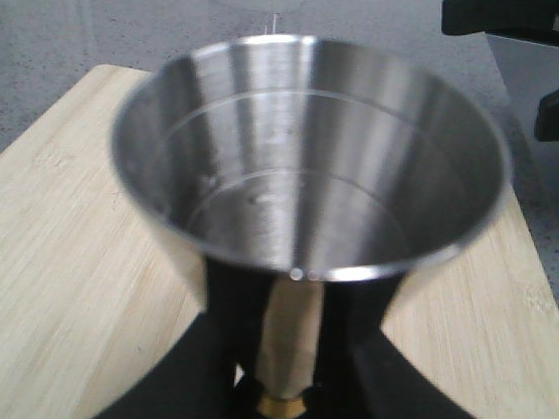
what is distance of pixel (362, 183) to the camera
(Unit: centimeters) About 11 centimeters.
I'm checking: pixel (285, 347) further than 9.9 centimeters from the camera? Nope.
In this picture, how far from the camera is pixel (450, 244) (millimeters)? About 62 millimeters.
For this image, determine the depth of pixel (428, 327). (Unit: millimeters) About 207 millimeters.
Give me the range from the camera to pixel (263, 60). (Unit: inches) About 4 inches.
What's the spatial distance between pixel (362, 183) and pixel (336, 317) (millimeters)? About 50 millimeters.
